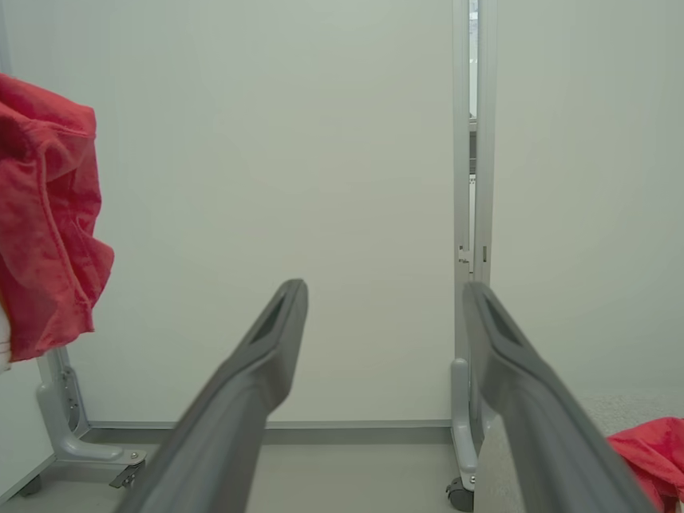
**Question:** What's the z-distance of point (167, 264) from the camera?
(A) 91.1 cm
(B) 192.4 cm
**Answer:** A

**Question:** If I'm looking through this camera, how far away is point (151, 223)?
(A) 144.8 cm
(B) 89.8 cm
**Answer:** B

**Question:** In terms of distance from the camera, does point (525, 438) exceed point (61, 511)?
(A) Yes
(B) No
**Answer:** B

